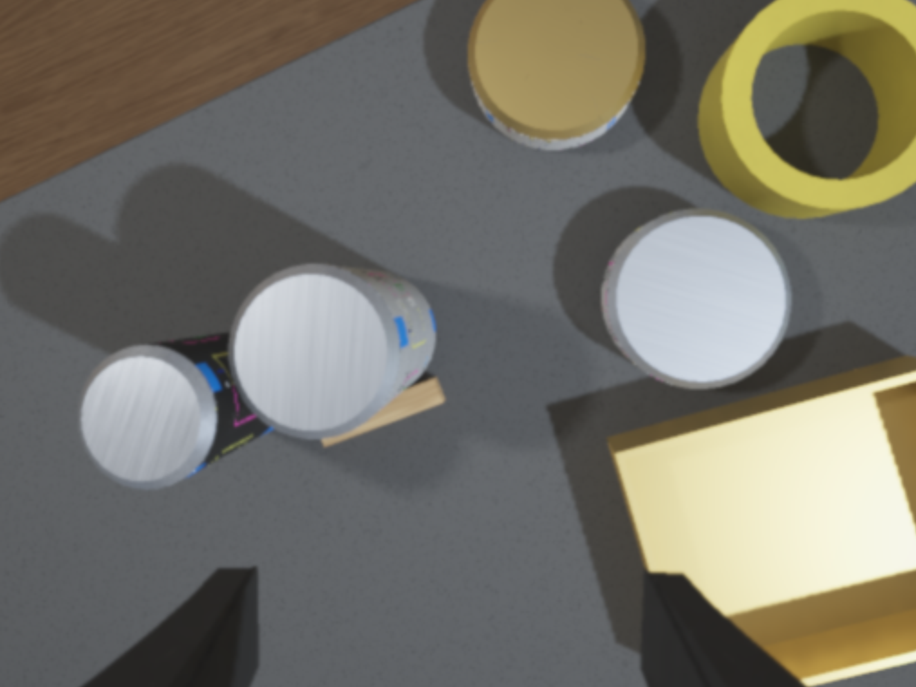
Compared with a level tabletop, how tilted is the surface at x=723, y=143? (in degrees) 89°.
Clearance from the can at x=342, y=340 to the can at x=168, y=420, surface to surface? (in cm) 0.4 cm.
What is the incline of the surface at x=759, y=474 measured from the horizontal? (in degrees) 0°.
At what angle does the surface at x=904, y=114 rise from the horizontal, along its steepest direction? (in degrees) 90°.
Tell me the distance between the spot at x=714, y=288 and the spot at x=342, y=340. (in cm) 17.9 cm.
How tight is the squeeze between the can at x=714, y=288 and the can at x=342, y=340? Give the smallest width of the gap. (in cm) 8.6 cm.
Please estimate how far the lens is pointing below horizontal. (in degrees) 83°.
